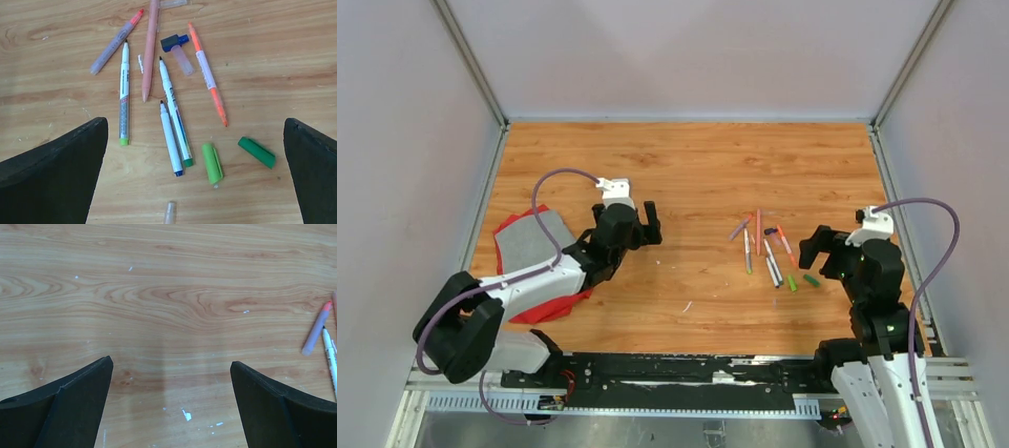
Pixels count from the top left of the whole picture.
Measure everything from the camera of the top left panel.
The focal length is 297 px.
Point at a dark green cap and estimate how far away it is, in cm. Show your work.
Location: (257, 152)
Opposite edges: (241, 138), (275, 163)
Span in the image = sqrt((275 - 241)^2 + (163 - 138)^2) = 42 px
Actual span: about 4.1 cm
Depth = focal length * actual span / span in the image = 297 * 4.1 / 42 = 29.0 cm
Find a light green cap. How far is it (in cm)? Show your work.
Location: (212, 163)
Opposite edges: (208, 142), (217, 183)
Span in the image = sqrt((217 - 208)^2 + (183 - 142)^2) = 42 px
Actual span: about 4.3 cm
Depth = focal length * actual span / span in the image = 297 * 4.3 / 42 = 30.4 cm
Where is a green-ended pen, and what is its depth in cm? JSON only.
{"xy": [173, 110], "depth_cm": 33.4}
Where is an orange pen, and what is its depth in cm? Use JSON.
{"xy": [208, 74], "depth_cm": 33.7}
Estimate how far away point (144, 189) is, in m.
0.33
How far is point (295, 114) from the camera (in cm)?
31.2
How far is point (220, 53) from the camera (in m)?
0.35
